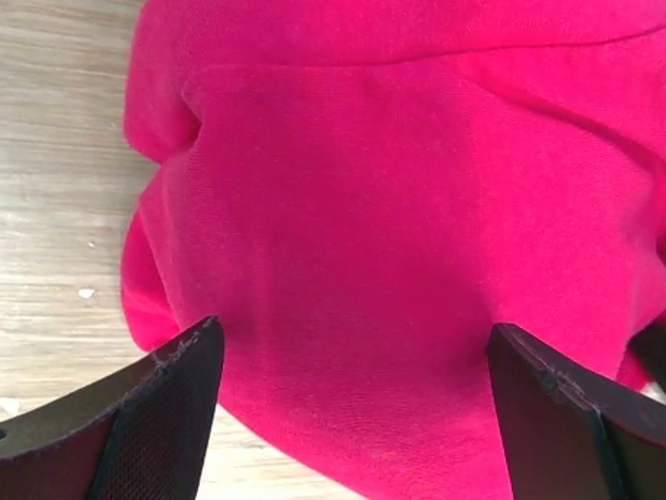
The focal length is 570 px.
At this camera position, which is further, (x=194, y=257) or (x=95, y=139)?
(x=95, y=139)

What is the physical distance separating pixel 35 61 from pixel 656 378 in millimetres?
243

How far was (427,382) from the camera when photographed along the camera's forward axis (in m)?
0.148

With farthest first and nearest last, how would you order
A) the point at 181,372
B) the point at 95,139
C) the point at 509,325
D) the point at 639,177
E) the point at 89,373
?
the point at 89,373 > the point at 95,139 > the point at 639,177 > the point at 509,325 > the point at 181,372

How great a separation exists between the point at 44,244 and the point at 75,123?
0.042 m

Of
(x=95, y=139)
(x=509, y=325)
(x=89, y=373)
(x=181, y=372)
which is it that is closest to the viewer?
(x=181, y=372)

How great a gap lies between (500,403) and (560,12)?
99 millimetres

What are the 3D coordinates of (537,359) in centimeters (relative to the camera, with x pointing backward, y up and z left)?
(-11.0, -2.2, -4.0)

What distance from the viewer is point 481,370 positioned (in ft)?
0.491

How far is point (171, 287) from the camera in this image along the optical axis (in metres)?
0.157

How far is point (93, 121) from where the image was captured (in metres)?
0.188

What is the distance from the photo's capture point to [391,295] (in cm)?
14.5

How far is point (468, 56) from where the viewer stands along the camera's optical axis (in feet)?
0.470

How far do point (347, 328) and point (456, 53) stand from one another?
75 mm

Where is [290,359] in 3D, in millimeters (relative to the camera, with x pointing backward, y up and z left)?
(-147, -28, 11)

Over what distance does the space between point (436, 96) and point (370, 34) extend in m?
0.022

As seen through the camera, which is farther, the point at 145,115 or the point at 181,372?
the point at 145,115

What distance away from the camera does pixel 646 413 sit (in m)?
0.082

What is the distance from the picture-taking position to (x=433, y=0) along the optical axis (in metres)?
0.139

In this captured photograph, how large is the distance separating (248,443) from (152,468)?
148mm

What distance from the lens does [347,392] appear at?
148mm

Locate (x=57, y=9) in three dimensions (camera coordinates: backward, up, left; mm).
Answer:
(-177, 72, 82)
